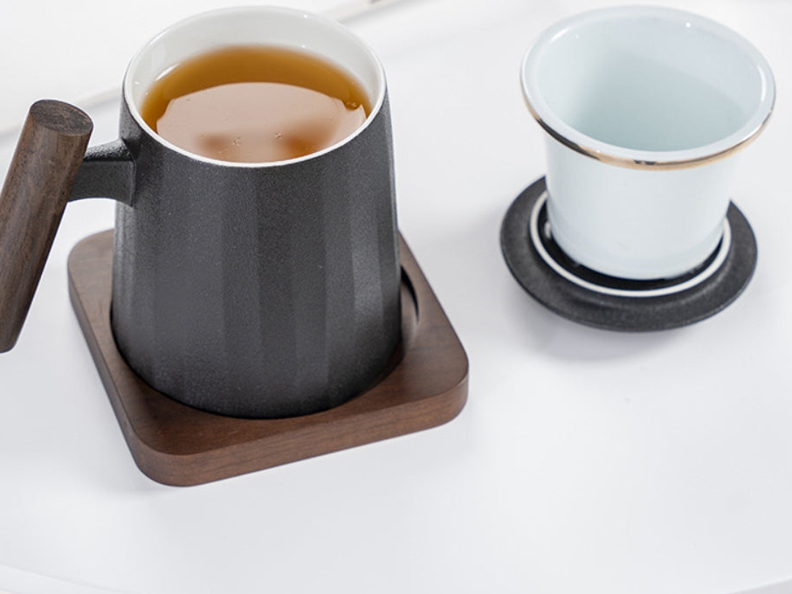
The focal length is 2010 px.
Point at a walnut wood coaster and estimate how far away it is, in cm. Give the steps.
Position in the image: (268, 440)
Edges: (104, 384), (464, 395)
Apparent size = sqrt((464 - 104)**2 + (395 - 384)**2) = 360 px
Real size ~ 11.5 cm
Depth = focal length * real size / apparent size = 2010 * 11.5 / 360 = 64.2 cm
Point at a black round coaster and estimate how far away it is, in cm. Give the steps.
Position in the image: (623, 293)
Edges: (506, 262), (742, 290)
Apparent size = sqrt((742 - 506)**2 + (290 - 262)**2) = 238 px
Real size ~ 8.0 cm
Depth = focal length * real size / apparent size = 2010 * 8.0 / 238 = 67.6 cm
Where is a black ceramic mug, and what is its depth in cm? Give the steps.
Position in the image: (220, 238)
Edges: (0, 206), (398, 265)
Apparent size = sqrt((398 - 0)**2 + (265 - 206)**2) = 402 px
Real size ~ 12.2 cm
Depth = focal length * real size / apparent size = 2010 * 12.2 / 402 = 61.0 cm
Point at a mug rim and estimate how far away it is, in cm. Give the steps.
Position in the image: (246, 16)
Edges: (123, 81), (382, 71)
Apparent size = sqrt((382 - 123)**2 + (81 - 71)**2) = 259 px
Real size ~ 8.0 cm
Depth = focal length * real size / apparent size = 2010 * 8.0 / 259 = 62.1 cm
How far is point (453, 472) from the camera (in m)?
0.639
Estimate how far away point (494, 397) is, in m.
0.662
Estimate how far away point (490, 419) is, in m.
0.655
